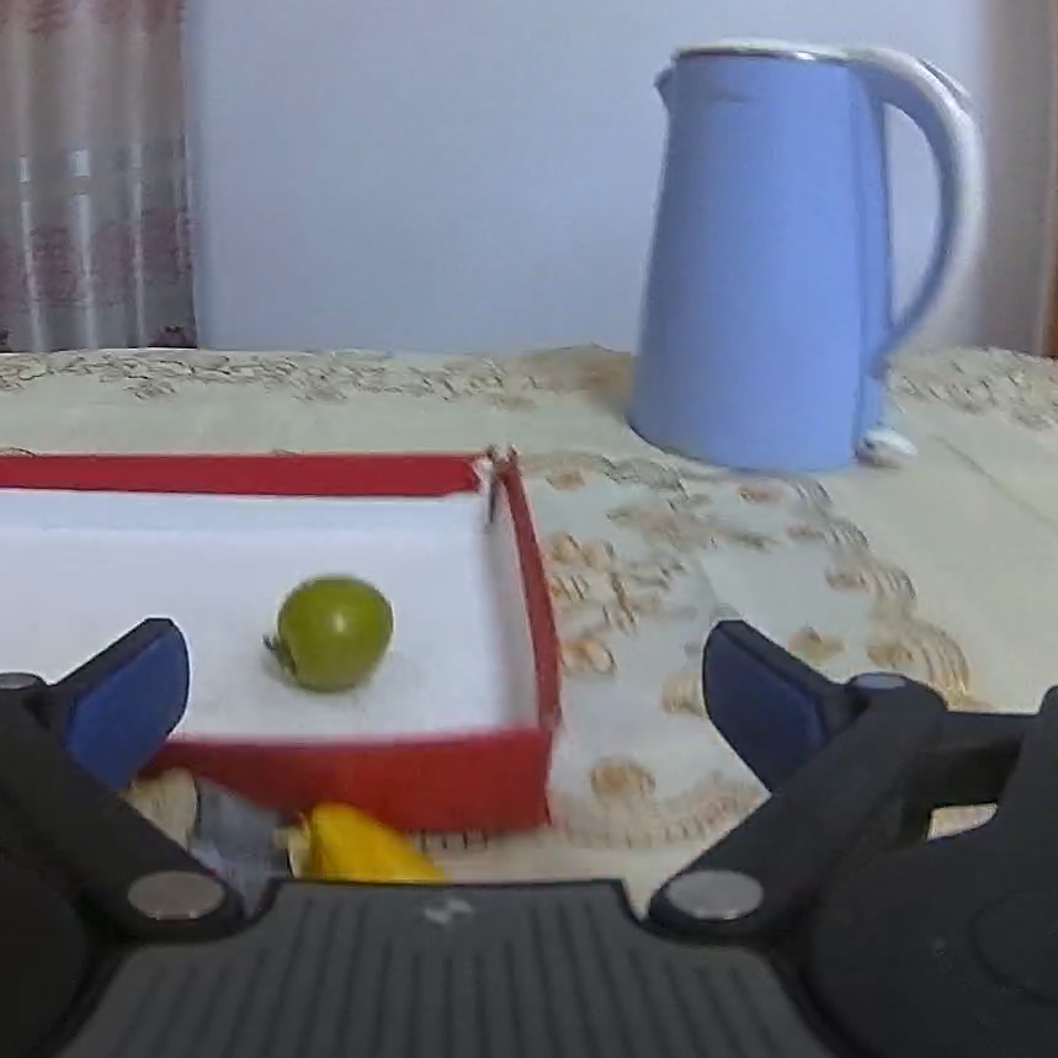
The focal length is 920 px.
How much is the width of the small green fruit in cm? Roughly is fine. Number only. 3
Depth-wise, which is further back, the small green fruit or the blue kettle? blue kettle
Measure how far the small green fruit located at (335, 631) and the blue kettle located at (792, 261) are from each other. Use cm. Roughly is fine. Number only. 32
